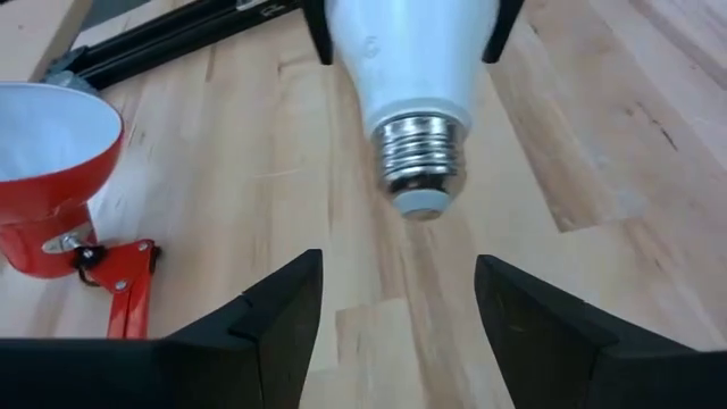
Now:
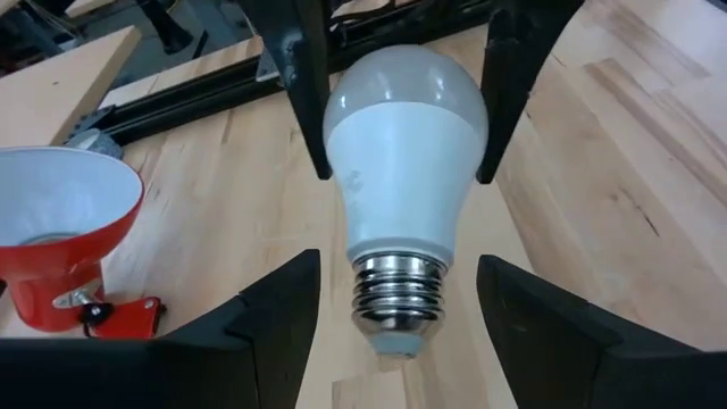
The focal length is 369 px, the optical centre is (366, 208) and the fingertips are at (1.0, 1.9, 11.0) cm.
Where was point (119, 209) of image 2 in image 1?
[100, 145]
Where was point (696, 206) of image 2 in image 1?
[718, 116]
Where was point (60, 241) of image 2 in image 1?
[37, 176]
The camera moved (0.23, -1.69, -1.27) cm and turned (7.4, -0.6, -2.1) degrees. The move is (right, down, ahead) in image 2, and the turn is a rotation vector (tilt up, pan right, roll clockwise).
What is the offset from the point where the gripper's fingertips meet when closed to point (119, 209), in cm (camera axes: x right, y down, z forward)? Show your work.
Same point in image 1: (100, 145)
Lens distortion: small
Corrected for the turn = (100, 145) rotated by (-7.4, 0.6, 2.1) degrees = (111, 184)
Shift in y = 184 − 209 = -25 px
Pixels from centre = 184 − 208 = -24 px
Depth = (focal length × move down − pixels from centre × move ahead) / shift = (369 × (-1.69) − (-24) × (-1.27)) / (-25) = (-623.61 − 30.48) / (-25) = -654.09 / (-25) = 26.2 cm
Right of the camera ≈ -17.7 cm
Down from the camera ≈ 0.1 cm
Offset = (right, down, depth) − fingertips = (-17.7, 0.1, 26.2) − (1.0, 1.9, 11.0) = (-18.7, -1.8, 15.2) cm
Between the fingers? no
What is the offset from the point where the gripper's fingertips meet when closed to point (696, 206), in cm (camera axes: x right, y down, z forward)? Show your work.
Same point in image 1: (718, 116)
Lens distortion: small
Corrected for the turn = (718, 116) rotated by (-7.4, 0.6, 2.1) degrees = (720, 177)
Shift in y = 177 − 206 = -29 px
Pixels from centre = 177 − 208 = -31 px
Depth = (focal length × move down − pixels from centre × move ahead) / shift = (369 × (-1.69) − (-31) × (-1.27)) / (-29) = (-623.61 − 39.37) / (-29) = -662.98 / (-29) = 22.9 cm
Right of the camera ≈ 20.8 cm
Down from the camera ≈ -0.1 cm
Offset = (right, down, depth) − fingertips = (20.8, -0.1, 22.9) − (1.0, 1.9, 11.0) = (19.8, -2.0, 11.9) cm
Between the fingers? no
